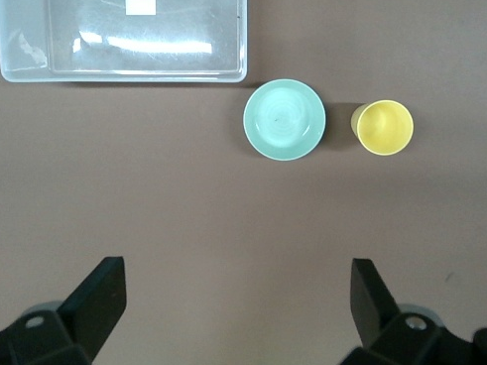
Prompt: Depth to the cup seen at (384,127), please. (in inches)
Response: 22.6 inches.

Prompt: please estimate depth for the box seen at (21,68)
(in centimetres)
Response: 52.1 centimetres.

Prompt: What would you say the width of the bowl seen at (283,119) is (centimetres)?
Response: 12.3 centimetres.

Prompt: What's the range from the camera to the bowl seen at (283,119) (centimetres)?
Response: 60.2 centimetres.

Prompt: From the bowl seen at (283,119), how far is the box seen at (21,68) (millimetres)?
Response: 377 millimetres.

